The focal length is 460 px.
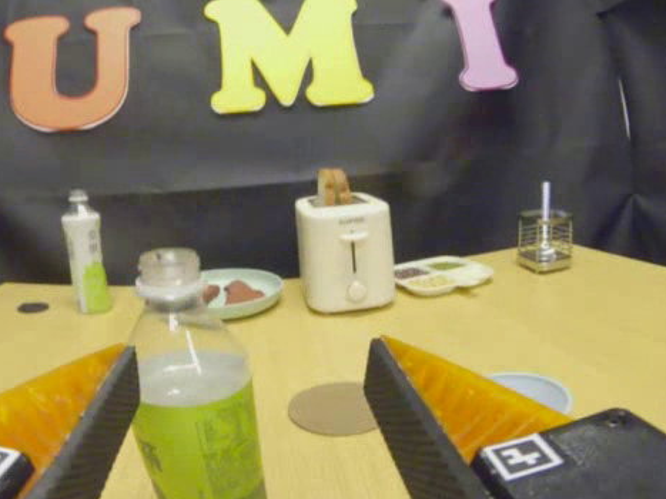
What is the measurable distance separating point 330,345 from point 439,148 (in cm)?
61.3

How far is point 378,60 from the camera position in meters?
0.904

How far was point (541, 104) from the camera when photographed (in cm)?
97.9

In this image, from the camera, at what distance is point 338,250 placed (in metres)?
0.616

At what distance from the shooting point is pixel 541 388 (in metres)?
0.232

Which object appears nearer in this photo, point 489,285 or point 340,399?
point 340,399

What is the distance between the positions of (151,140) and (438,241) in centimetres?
64.8

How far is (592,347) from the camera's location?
0.409m

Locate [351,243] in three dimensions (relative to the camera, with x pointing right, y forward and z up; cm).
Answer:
(2.5, 61.6, 0.9)

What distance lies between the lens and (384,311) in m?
0.635

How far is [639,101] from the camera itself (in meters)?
0.942

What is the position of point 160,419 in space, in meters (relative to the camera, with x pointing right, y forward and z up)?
(-0.063, 0.163, -0.082)

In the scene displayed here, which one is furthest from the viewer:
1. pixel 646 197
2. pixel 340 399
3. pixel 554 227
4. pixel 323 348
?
pixel 646 197

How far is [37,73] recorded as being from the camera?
2.463 feet

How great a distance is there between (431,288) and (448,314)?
8.2cm

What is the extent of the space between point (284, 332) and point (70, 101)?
0.691m

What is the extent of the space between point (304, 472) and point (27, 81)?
962 mm

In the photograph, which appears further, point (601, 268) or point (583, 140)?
point (583, 140)

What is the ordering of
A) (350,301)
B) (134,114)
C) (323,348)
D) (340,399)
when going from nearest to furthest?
1. (340,399)
2. (323,348)
3. (350,301)
4. (134,114)

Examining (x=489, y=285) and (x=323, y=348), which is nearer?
(x=323, y=348)

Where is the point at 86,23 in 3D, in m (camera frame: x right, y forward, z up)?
(-0.520, 0.760, 0.538)

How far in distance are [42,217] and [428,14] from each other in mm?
995

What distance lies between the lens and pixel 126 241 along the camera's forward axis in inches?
33.74
